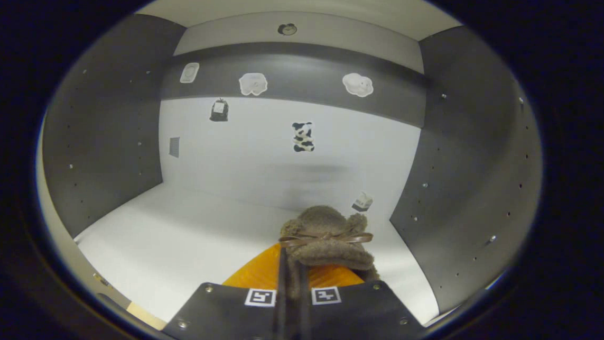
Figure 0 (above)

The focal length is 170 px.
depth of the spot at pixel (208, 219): 22.9 cm
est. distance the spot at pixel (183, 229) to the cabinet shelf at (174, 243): 3.5 cm
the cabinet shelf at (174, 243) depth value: 15.9 cm
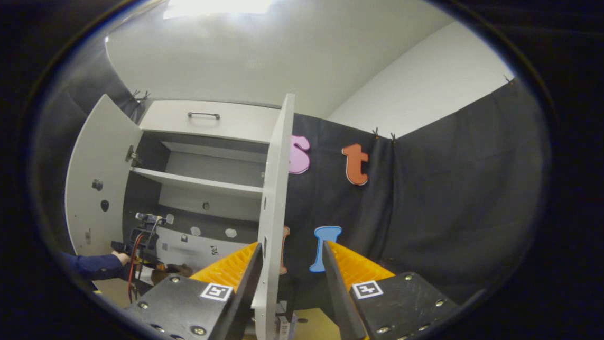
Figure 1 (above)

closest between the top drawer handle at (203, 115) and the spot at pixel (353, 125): The top drawer handle at (203, 115)
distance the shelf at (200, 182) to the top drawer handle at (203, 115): 25.0 cm
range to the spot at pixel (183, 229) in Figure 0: 19.2 cm
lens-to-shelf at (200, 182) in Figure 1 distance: 42.2 cm
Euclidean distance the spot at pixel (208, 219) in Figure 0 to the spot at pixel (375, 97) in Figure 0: 34.3 cm
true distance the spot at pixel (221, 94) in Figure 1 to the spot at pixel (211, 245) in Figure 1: 248.0 cm
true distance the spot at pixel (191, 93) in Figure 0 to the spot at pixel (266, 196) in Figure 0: 25.5 cm
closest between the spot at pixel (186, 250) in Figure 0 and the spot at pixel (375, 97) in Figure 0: The spot at pixel (186, 250) in Figure 0
